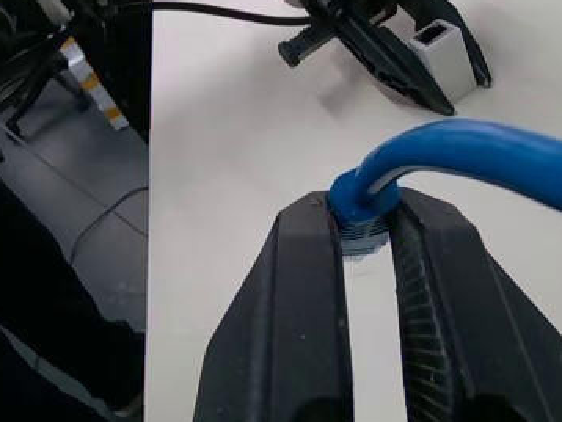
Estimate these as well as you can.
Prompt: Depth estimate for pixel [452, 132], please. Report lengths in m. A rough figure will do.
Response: 0.07 meters

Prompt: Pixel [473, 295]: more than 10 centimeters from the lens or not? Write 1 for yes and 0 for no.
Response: 0

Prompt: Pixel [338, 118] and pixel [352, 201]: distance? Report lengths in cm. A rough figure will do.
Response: 23 centimeters

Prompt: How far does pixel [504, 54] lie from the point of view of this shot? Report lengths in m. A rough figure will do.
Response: 0.29 meters

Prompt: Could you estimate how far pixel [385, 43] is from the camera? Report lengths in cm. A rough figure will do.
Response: 29 centimeters

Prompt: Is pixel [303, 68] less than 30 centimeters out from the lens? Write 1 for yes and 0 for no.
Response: 0

